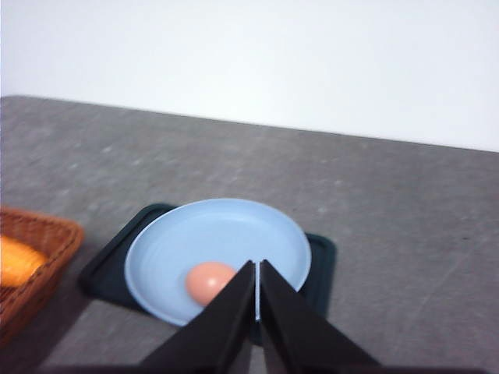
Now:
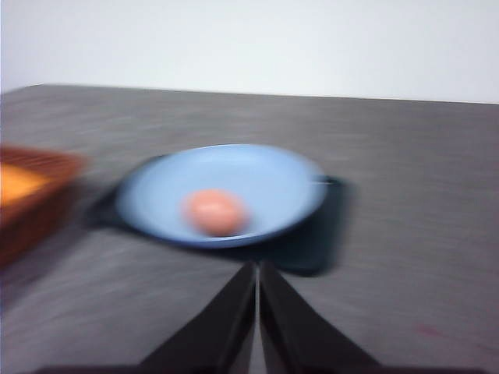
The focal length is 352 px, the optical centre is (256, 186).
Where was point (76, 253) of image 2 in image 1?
[75, 331]
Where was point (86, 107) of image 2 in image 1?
[63, 132]
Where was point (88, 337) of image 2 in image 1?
out of view
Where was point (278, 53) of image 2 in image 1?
[261, 86]
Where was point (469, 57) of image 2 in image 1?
[441, 104]
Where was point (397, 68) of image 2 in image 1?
[374, 110]
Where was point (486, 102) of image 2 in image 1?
[453, 145]
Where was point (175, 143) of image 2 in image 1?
[161, 187]
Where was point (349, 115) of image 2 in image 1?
[329, 156]
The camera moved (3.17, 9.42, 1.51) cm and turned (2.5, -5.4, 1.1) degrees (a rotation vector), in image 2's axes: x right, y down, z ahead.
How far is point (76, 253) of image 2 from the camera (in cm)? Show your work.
Match in image 1: (75, 331)
Lens distortion: small
With the camera's turn undone = (75, 331) rotated by (-2.5, 5.4, -1.1) degrees = (115, 346)
Disparity in y = 346 − 253 = 93 px
Pixels from centre = 346 − 186 = 160 px
Depth = (focal length × move down − pixels from centre × move ahead) / disparity = (352 × 9.42 − 160 × 1.51) / 93 = (3315.84 − 241.6) / 93 = 3074.24 / 93 = 33.1 cm
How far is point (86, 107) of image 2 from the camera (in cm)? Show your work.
Match in image 1: (63, 132)
Lens distortion: small
With the camera's turn undone = (63, 132) rotated by (-2.5, 5.4, -1.1) degrees = (104, 153)
Disparity in y = 153 − 107 = 46 px
Pixels from centre = 153 − 186 = -33 px
Depth = (focal length × move down − pixels from centre × move ahead) / disparity = (352 × 9.42 − (-33) × 1.51) / 46 = (3315.84 − (-49.83)) / 46 = 3365.67 / 46 = 73.2 cm
